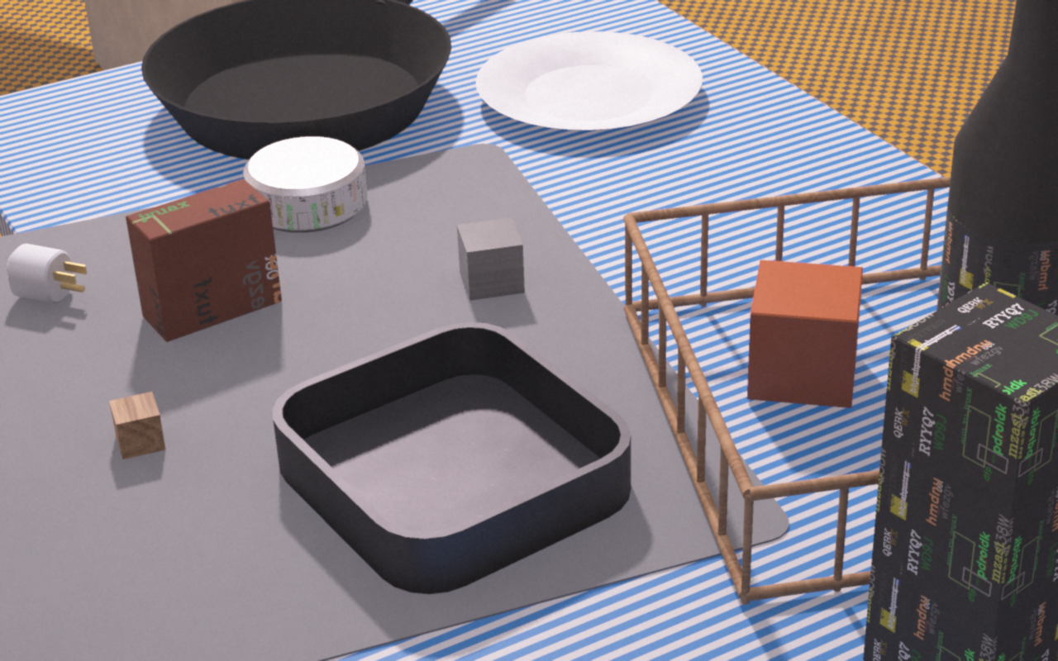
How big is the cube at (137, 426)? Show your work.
Actual size ≈ 3.5 cm
Edge pixels: (131, 396), (144, 454)
Size in pixels = √((144 − 131)² + (454 − 396)²) = 59 px
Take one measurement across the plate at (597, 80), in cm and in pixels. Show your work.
Actual size ≈ 17.5 cm
Edge pixels: (476, 80), (701, 80)
Size in pixels = 701 − 476 = 225 px
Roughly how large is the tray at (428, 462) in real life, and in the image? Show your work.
Actual size ≈ 16.6 cm
Edge pixels: (319, 515), (583, 388)
Size in pixels = √((583 − 319)² + (515 − 388)²) = 293 px
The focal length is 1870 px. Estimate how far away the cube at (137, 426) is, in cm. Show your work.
Distance = focal length × actual size ÷ size in pixels = 1870 × 3.5 ÷ 59 = 110.9 cm
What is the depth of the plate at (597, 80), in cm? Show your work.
Distance = focal length × actual size ÷ size in pixels = 1870 × 17.5 ÷ 225 = 145.4 cm
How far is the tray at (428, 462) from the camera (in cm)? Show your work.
Distance = focal length × actual size ÷ size in pixels = 1870 × 16.6 ÷ 293 = 105.9 cm
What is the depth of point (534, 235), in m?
1.290
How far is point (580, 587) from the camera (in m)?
0.981
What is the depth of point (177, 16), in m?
2.604
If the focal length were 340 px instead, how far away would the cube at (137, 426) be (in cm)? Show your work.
Distance = focal length × actual size ÷ size in pixels = 340 × 3.5 ÷ 59 = 20.2 cm
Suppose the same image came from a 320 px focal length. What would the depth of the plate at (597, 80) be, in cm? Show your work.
Distance = focal length × actual size ÷ size in pixels = 320 × 17.5 ÷ 225 = 24.9 cm
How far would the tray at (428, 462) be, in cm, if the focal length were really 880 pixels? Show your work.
Distance = focal length × actual size ÷ size in pixels = 880 × 16.6 ÷ 293 = 49.9 cm
